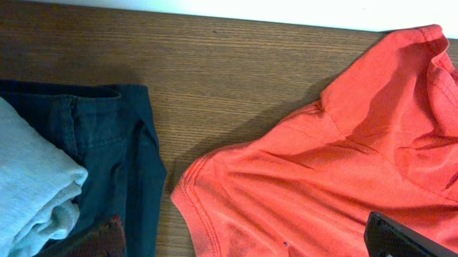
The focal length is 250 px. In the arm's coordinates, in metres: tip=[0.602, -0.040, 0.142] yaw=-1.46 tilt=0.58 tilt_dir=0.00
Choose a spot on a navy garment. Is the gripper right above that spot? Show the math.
Navy garment: at (94, 120)
Spot straight below the gripper: (234, 192)
Offset right in the image ≈ -0.108 m
Offset up in the image ≈ 0.057 m
Image right, in the arm's axes = (cos(yaw), sin(yaw)) = (cos(-1.46), sin(-1.46)) = (0.111, -0.994)
Image up, in the arm's axes = (-sin(yaw), cos(yaw)) = (0.994, 0.111)
Move = offset right × image right + offset up × image up = -0.108 × (0.111, -0.994) + 0.057 × (0.994, 0.111) = (0.045, 0.114) m
Goal = tip + move = (0.602, -0.040) + (0.045, 0.114) = (0.647, 0.074) m
Distance to move = √(0.045² + 0.114²) = 0.123 m
Lined up (within 0.02 m)? 0.123 ≥ 0.02, so no
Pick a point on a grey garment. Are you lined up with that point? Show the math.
Grey garment: at (43, 177)
Spot straight below the gripper: (234, 192)
Offset right in the image ≈ -0.123 m
Offset up in the image ≈ 0.016 m
Image right, in the arm's axes = (cos(yaw), sin(yaw)) = (cos(-1.46), sin(-1.46)) = (0.111, -0.994)
Image up, in the arm's axes = (-sin(yaw), cos(yaw)) = (0.994, 0.111)
Move = offset right × image right + offset up × image up = -0.123 × (0.111, -0.994) + 0.016 × (0.994, 0.111) = (0.002, 0.124) m
Goal = tip + move = (0.602, -0.040) + (0.002, 0.124) = (0.604, 0.084) m
Distance to move = √(0.002² + 0.124²) = 0.124 m
Lined up (within 0.02 m)? 0.124 ≥ 0.02, so no
